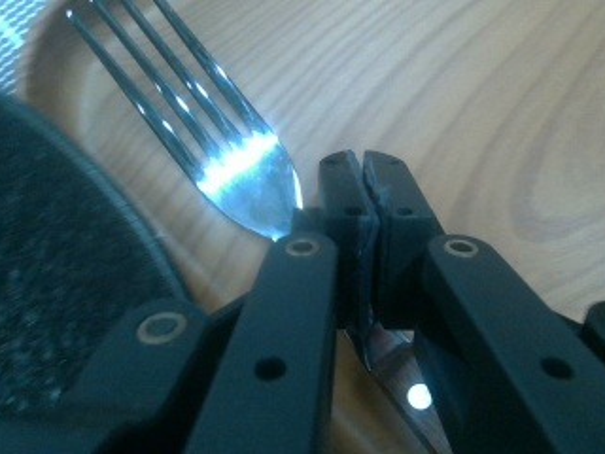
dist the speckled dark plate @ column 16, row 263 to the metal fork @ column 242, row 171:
2.1 inches
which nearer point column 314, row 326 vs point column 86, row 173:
Point column 314, row 326
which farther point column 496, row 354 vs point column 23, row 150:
Point column 23, row 150
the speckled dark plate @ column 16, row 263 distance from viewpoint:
3.7 inches
